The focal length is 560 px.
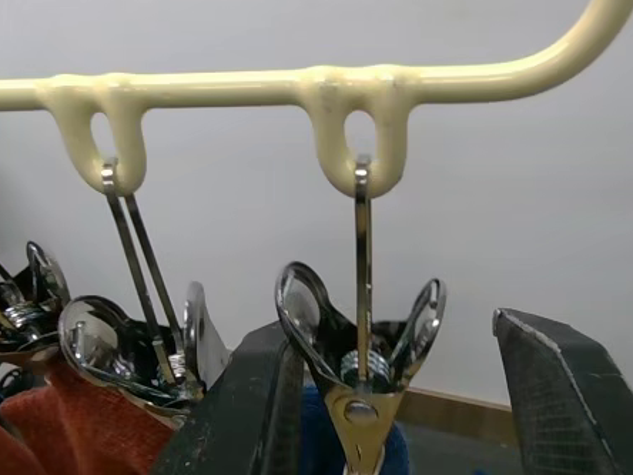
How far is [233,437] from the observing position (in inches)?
2.66

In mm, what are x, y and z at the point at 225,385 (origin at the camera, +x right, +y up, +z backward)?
(-13, -21, -78)

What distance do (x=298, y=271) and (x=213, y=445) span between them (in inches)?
1.72

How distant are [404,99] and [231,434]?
2.49 inches

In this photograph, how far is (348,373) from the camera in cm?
11.5

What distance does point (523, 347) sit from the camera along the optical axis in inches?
3.50

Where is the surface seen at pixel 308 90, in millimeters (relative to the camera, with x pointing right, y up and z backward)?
(-1, 26, -101)

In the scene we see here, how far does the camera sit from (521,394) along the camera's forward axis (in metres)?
0.091

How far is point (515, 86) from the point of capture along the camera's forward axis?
0.309ft

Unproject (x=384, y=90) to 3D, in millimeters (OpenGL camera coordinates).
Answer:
(12, 26, -99)

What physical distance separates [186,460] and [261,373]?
0.017 m

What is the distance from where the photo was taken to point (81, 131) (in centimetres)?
11.9

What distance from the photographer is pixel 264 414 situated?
2.75 inches

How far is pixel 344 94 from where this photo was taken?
10.0 cm

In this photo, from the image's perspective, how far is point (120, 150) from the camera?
12.3 centimetres

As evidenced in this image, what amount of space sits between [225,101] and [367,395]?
0.064 m
